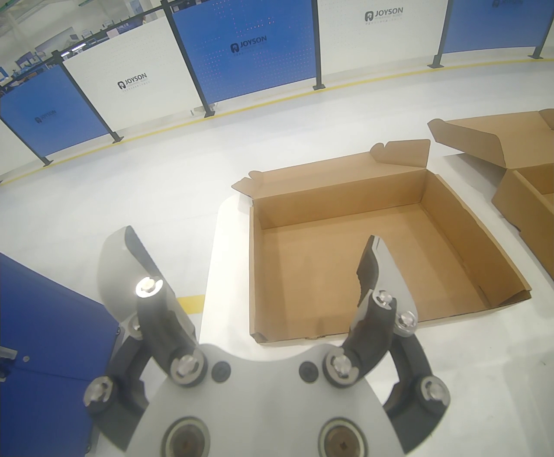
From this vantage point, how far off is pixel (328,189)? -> The depth is 37 centimeters.
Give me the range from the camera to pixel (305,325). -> Roughly 29 centimeters.
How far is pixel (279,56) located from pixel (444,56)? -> roughly 224 centimeters
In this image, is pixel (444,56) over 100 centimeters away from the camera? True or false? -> True
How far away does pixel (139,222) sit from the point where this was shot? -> Roughly 179 centimeters.
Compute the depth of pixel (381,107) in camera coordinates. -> 214 centimeters, roughly.
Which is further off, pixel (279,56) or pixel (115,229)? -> Pixel (279,56) is deeper.
